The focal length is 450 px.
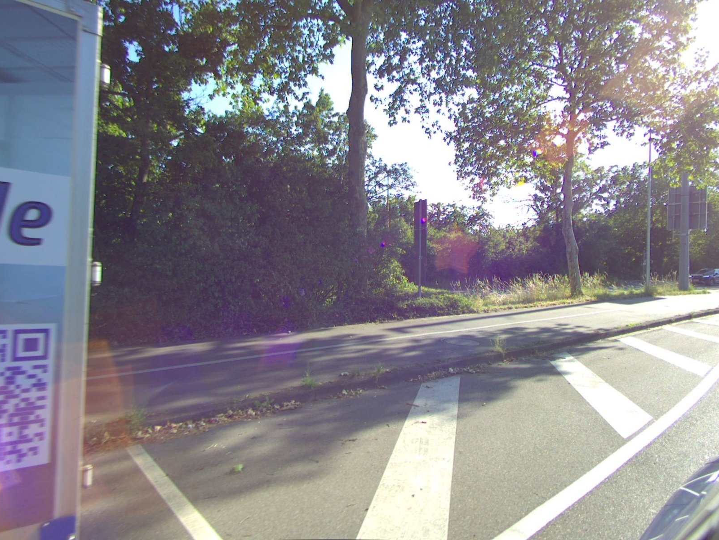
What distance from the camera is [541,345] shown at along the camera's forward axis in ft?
28.9

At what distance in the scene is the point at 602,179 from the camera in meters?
42.0

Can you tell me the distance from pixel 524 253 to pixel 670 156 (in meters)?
24.0

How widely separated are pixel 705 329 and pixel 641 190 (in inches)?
1926

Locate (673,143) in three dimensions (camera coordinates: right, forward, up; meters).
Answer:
(12.22, 18.13, 4.78)

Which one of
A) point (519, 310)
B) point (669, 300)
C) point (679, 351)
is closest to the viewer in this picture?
point (679, 351)

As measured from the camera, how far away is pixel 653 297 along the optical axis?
2013 centimetres

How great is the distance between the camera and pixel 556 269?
4129cm

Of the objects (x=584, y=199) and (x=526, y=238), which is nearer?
(x=584, y=199)

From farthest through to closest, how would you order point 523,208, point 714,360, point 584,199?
point 523,208 > point 584,199 > point 714,360

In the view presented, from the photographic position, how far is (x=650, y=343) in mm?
9561

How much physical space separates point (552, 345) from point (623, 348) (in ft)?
4.24

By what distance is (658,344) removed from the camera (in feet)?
31.0

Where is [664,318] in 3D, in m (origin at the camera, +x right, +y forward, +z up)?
(8.68, 13.30, -1.33)

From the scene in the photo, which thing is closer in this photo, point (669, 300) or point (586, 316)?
point (586, 316)

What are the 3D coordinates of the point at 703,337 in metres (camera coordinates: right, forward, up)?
(7.59, 10.35, -1.43)

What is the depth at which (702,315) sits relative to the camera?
15.2 m

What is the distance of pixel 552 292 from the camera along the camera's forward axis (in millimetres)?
18101

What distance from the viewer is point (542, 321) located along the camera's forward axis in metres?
11.4

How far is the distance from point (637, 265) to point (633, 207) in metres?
6.75

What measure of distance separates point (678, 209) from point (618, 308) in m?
19.1

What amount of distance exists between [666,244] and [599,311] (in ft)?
169

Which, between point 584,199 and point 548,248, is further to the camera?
point 548,248
